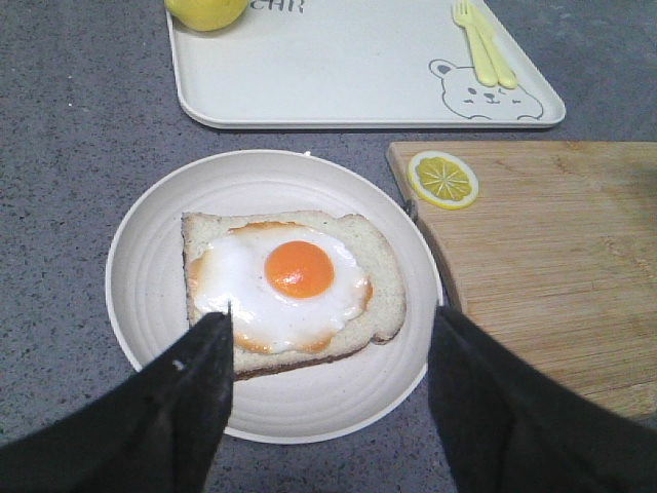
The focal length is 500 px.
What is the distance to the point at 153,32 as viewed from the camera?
45.3 centimetres

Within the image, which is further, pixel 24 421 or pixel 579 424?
pixel 24 421

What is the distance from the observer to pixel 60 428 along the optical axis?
0.234 ft

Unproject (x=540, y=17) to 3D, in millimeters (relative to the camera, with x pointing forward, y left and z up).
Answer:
(651, -271, 263)

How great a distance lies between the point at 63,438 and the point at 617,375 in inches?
13.38

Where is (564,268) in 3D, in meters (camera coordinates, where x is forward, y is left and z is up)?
(0.367, -0.170, -0.032)

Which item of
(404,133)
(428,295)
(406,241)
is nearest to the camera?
(428,295)

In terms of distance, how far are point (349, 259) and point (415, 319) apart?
2.18 inches

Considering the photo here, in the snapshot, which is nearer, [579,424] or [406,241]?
[579,424]

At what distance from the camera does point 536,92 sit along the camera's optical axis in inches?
20.90

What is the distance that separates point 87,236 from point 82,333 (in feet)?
0.214

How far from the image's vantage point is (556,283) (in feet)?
1.168

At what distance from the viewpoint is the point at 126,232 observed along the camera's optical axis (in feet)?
0.955

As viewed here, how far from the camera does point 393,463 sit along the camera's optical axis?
271mm

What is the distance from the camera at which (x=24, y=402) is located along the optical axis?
248 millimetres

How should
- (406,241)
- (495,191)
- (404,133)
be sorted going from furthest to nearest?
(404,133)
(495,191)
(406,241)

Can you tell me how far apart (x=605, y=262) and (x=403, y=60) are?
10.70 inches

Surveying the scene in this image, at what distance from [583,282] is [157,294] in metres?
0.290

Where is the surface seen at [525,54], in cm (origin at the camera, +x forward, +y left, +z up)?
(55.8, -21.5, 18.6)

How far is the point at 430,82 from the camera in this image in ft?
1.647

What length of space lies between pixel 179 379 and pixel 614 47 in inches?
28.45

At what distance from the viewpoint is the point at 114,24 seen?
0.448 meters

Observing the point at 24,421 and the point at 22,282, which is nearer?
the point at 24,421
